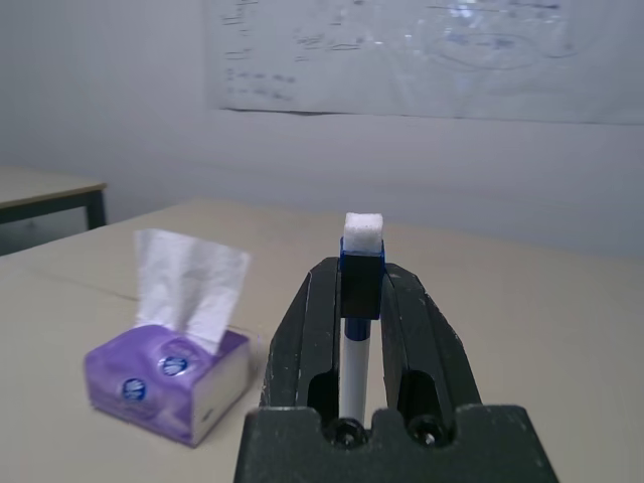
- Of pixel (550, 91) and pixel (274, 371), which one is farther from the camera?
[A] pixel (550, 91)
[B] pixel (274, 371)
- A
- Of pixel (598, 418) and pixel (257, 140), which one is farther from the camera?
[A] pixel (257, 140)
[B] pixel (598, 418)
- A
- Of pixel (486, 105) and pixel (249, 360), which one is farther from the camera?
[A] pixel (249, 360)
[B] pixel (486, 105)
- B
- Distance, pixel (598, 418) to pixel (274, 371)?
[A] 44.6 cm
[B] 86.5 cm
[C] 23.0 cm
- A
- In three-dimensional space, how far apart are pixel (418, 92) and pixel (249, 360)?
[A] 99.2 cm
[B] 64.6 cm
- A
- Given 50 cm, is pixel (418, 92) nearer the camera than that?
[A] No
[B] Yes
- A
